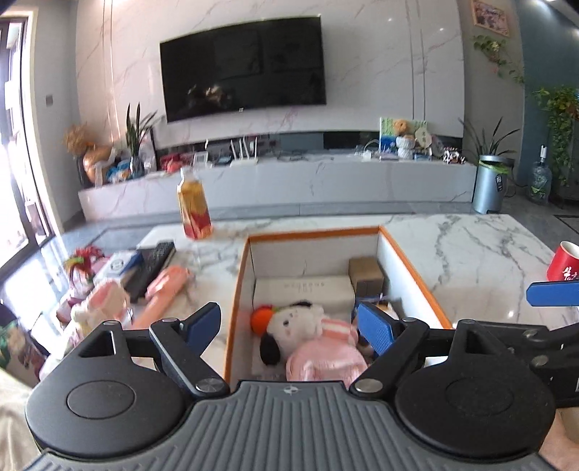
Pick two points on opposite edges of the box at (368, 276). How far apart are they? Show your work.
True size: about 4.7 cm
Edge pixels: (350, 278), (383, 275)
Size in pixels = sqrt((383 - 350)^2 + (278 - 275)^2) = 33 px
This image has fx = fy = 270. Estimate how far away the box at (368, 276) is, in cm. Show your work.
Distance from the camera = focal length * true size / size in pixels = 270 * 4.7 / 33 = 38.5 cm
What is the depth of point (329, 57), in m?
1.571
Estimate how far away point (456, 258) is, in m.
0.511
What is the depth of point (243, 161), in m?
1.855
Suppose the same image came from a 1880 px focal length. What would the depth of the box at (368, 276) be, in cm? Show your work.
Distance from the camera = focal length * true size / size in pixels = 1880 * 4.7 / 33 = 267.8 cm
